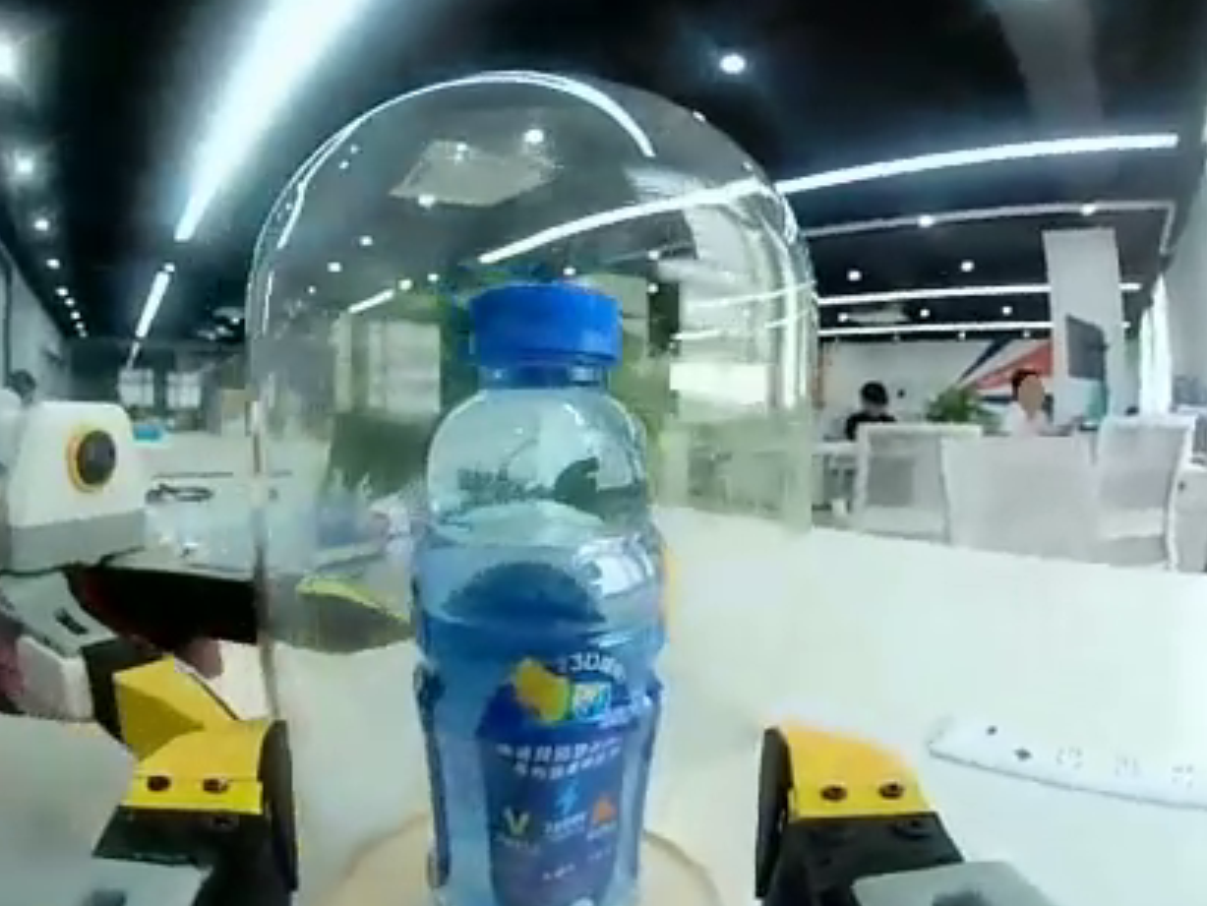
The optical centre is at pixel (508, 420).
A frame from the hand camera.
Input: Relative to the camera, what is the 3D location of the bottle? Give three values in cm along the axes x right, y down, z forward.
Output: (0.3, 2.5, 14.1)
